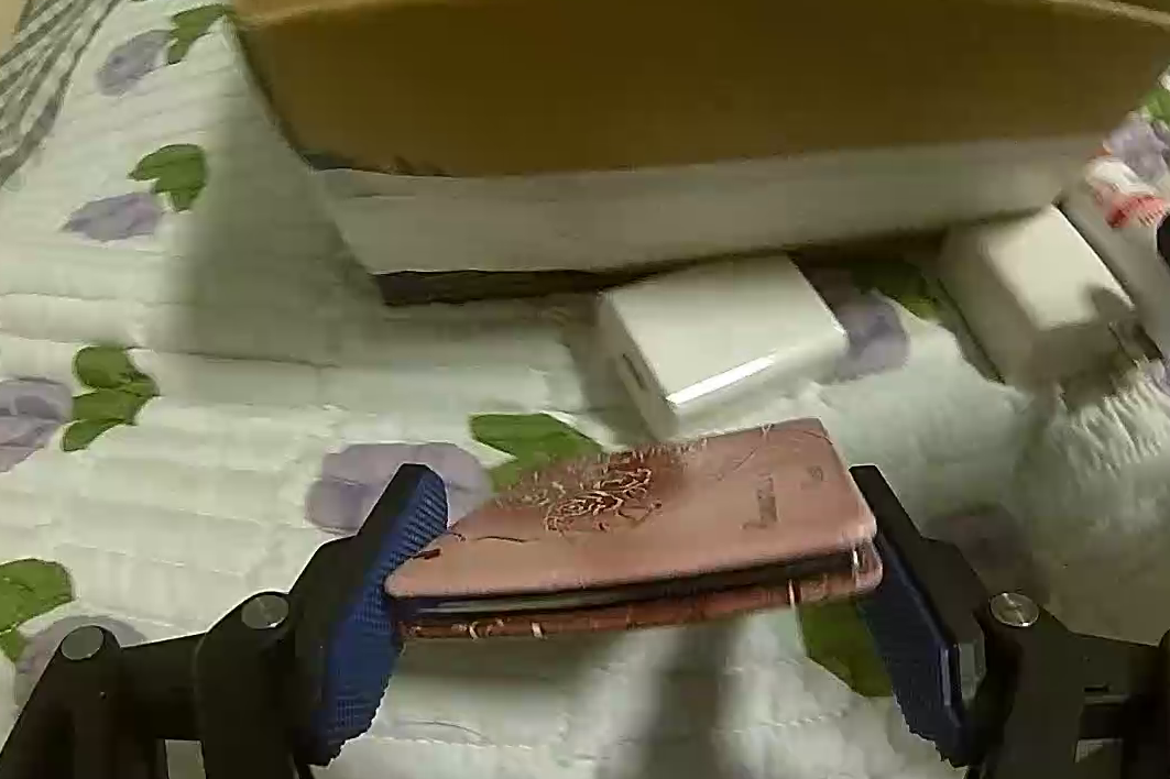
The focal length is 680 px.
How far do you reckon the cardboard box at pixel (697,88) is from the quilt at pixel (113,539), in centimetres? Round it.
About 16 centimetres.
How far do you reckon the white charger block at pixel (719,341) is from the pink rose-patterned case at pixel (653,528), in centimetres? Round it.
About 8 centimetres.
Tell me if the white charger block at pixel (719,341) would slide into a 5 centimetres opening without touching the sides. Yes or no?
yes
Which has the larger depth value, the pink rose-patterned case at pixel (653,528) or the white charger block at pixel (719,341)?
the white charger block
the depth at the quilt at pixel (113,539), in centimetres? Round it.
It's roughly 12 centimetres from the lens.
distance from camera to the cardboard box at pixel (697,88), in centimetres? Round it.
Close to 12 centimetres.
